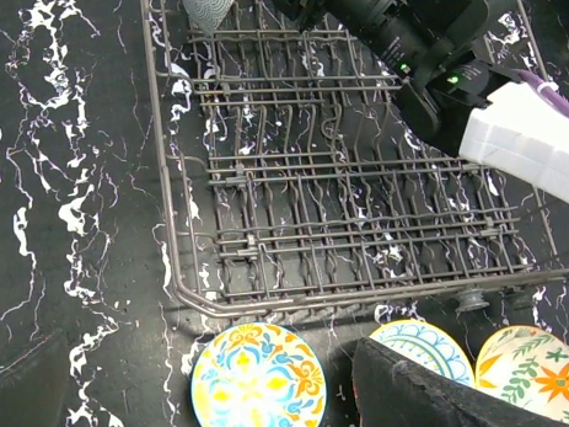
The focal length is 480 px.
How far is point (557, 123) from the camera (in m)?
0.37
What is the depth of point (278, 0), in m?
0.46
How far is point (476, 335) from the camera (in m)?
0.53
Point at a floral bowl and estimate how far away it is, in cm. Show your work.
Location: (258, 390)
Endpoints: (191, 392), (327, 392)
Size in pixels = 327 - 191 = 136 px
Real size: about 12.2 cm
Depth = focal length * real size / size in pixels = 480 * 12.2 / 136 = 43.1 cm
